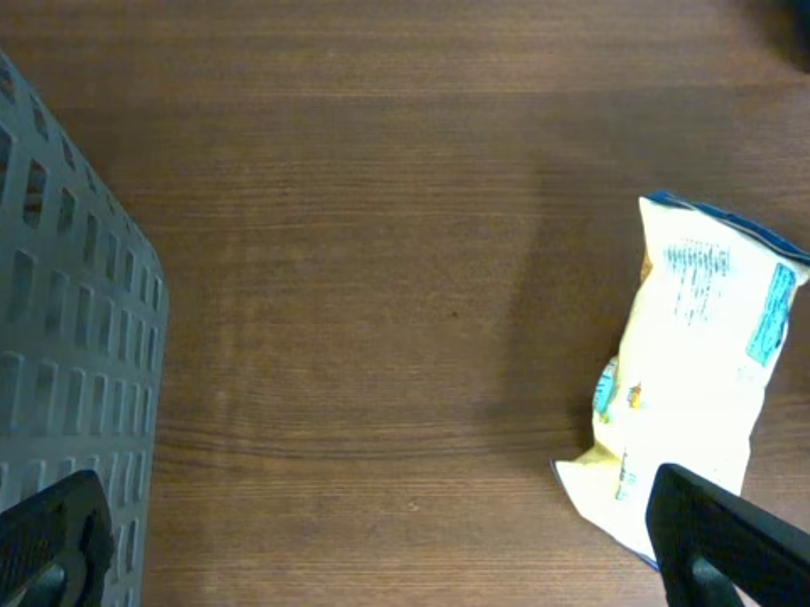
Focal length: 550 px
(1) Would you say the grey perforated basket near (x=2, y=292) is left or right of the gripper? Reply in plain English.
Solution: Aligning the TCP with the grey perforated basket requires a shift to the left.
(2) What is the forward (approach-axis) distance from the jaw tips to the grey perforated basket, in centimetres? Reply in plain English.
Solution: Counting only the direction the gripper points, the grey perforated basket is ahead of the jaw tips by 9.4 centimeters.
